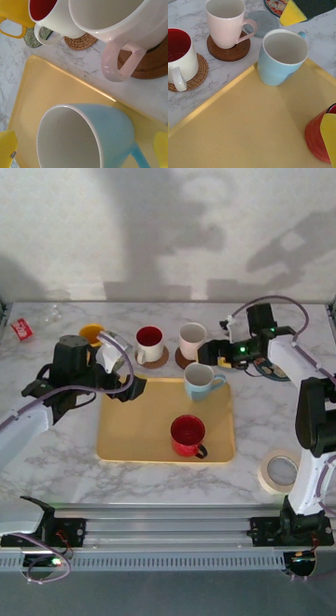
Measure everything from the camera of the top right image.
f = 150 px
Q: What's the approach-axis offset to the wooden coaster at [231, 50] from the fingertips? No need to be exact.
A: 28 cm
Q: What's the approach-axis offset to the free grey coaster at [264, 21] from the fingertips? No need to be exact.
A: 39 cm
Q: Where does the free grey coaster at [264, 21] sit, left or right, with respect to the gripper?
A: right
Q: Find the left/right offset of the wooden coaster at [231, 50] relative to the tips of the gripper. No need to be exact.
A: left by 3 cm
